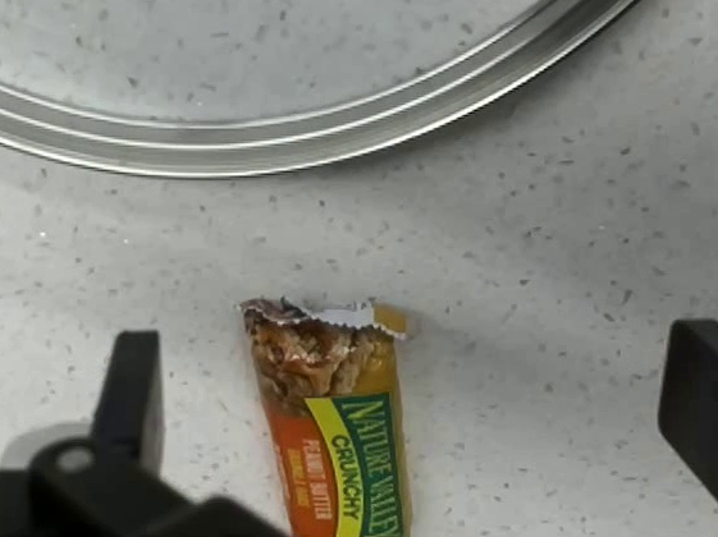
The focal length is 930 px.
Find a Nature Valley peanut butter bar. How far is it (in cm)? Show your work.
Location: (323, 349)
Opposite edges: (271, 435), (402, 432)
Size in pixels = √((402 − 271)² + (435 − 432)²) = 131 px
Real size ≈ 4.0 cm
Depth = focal length × real size ÷ size in pixels = 930 × 4.0 ÷ 131 = 28.4 cm
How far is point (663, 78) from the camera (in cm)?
23.5
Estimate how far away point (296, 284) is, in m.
0.284
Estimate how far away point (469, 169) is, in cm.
25.6
